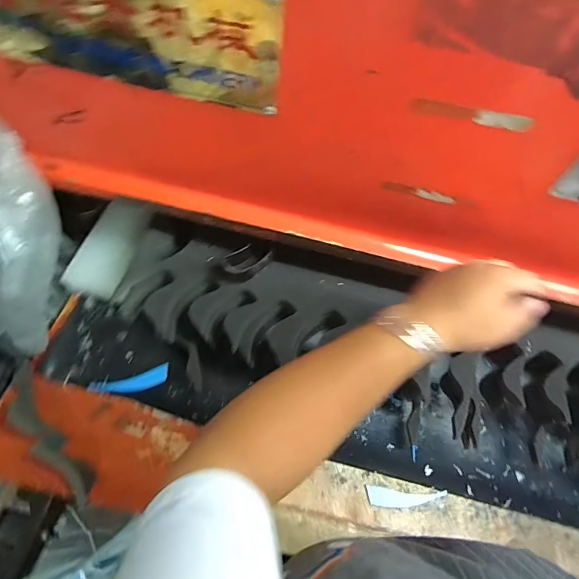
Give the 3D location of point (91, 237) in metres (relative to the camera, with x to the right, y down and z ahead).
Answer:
(-0.293, -0.078, 0.563)

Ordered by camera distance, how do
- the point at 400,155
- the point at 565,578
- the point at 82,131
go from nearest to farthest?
1. the point at 565,578
2. the point at 400,155
3. the point at 82,131

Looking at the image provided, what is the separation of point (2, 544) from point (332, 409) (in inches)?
16.72

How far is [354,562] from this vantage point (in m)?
0.24

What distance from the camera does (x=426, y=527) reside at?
17.86 inches

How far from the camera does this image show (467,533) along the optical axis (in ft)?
1.49

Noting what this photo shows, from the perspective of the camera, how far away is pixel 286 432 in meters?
0.30

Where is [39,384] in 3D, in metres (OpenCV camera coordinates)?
(-0.318, 0.120, 0.493)

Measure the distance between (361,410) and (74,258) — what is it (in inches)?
18.51

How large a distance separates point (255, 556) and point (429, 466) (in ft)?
1.10

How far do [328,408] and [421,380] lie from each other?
19.6 cm

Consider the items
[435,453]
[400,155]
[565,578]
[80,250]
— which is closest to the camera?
[565,578]

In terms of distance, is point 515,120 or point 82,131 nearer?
point 515,120

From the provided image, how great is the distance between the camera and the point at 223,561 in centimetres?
21.7

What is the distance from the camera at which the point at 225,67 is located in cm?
31.7

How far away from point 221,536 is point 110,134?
397mm

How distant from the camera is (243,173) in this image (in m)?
0.42

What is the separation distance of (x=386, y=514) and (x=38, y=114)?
61.1 cm

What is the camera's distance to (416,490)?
470mm

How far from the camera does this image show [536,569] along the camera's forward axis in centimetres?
26.7

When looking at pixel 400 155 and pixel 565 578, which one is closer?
pixel 565 578

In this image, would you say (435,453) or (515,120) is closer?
(515,120)

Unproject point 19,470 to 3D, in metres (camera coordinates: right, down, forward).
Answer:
(-0.312, 0.208, 0.454)
